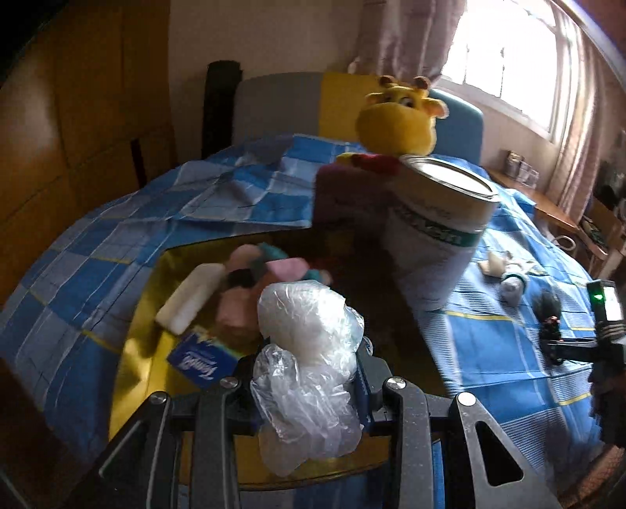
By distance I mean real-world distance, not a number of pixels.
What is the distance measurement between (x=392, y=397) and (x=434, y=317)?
24.4 cm

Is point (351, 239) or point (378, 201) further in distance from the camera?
point (351, 239)

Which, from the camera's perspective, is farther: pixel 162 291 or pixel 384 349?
pixel 162 291

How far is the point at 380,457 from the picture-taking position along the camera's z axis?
0.16 metres

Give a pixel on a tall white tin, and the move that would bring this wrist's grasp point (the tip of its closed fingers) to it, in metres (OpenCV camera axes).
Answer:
(434, 234), offset (0.126, -0.074, 0.088)

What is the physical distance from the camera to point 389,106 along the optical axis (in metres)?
0.24

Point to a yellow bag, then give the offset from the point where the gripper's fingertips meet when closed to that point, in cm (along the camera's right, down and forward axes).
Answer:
(144, 313), offset (-18.8, 1.0, 9.2)

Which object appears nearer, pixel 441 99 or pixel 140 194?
pixel 140 194

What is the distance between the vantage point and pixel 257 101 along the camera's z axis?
805 mm

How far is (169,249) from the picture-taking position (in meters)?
0.29

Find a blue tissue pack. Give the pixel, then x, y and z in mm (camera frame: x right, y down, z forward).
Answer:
(199, 364), at (-102, 83, 193)

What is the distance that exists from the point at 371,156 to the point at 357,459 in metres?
0.40

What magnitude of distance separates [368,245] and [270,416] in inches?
10.67

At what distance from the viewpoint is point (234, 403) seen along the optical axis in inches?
2.82

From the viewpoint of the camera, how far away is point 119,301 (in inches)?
10.89

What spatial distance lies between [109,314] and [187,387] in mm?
188

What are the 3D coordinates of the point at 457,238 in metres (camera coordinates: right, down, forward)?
(0.148, -0.036, 0.210)

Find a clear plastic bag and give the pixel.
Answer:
(308, 352)

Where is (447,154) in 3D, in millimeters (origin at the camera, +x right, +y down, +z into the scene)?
(582, -505, 812)

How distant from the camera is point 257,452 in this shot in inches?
6.31

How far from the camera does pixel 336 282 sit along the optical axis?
11.30 inches
